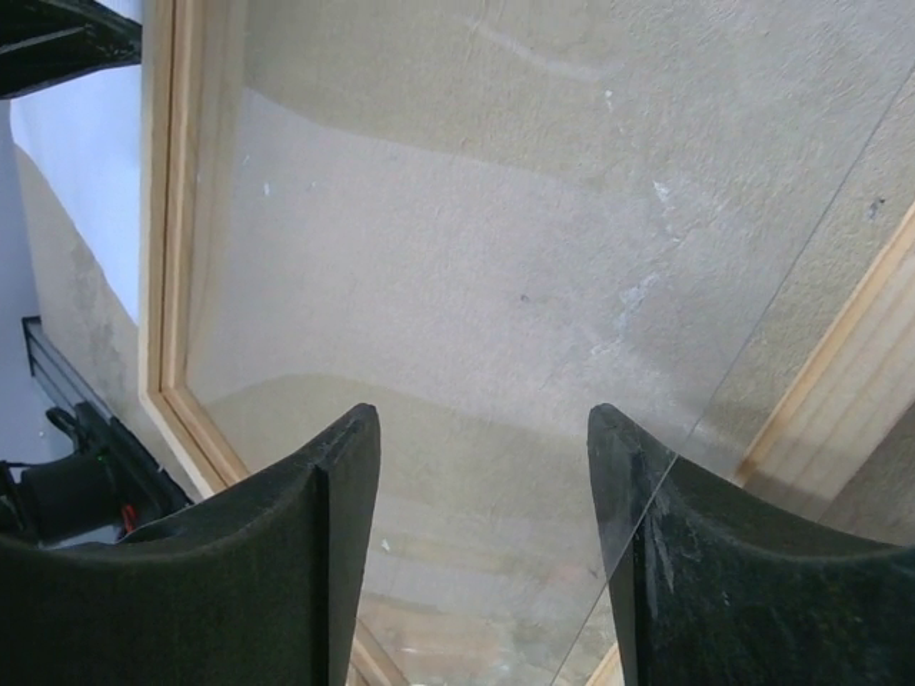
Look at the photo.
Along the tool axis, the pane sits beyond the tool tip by 2.7 inches.
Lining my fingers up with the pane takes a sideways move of 0.4 inches right.
